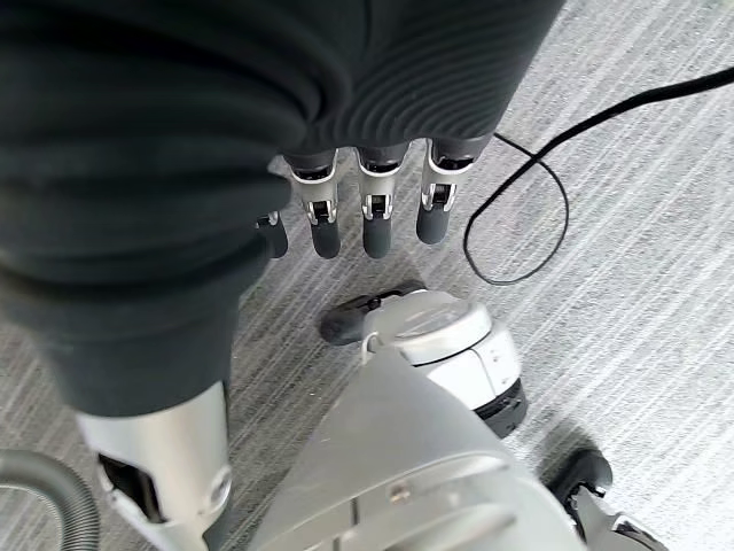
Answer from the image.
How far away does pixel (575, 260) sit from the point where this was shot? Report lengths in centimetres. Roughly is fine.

58

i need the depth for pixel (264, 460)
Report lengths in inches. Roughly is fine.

25

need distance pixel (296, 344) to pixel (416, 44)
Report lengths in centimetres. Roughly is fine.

57

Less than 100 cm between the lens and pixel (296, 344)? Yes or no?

yes

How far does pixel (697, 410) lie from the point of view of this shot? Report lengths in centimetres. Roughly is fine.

57

